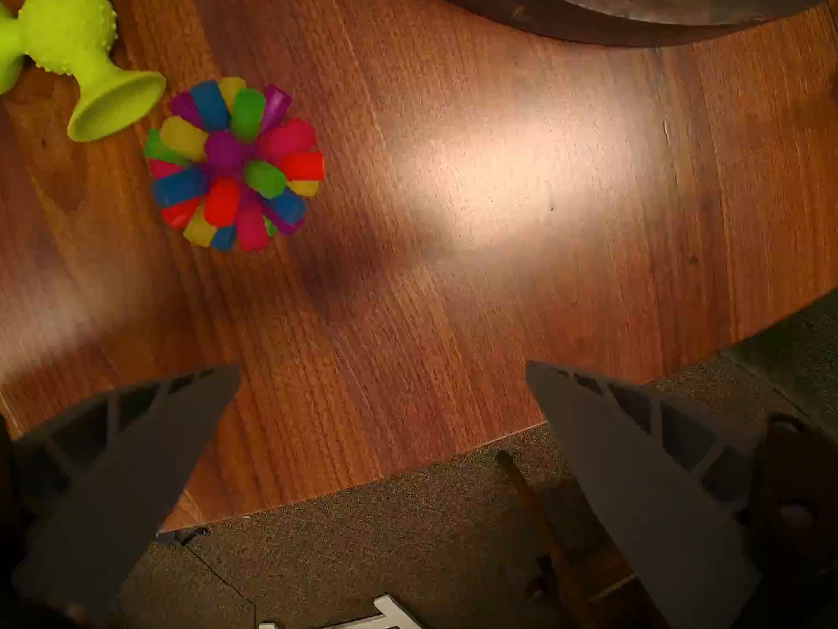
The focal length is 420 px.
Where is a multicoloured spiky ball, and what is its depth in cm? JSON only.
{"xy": [235, 168], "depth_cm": 15.6}
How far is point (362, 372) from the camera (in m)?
0.239
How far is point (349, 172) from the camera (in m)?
0.216
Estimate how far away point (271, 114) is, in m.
0.168
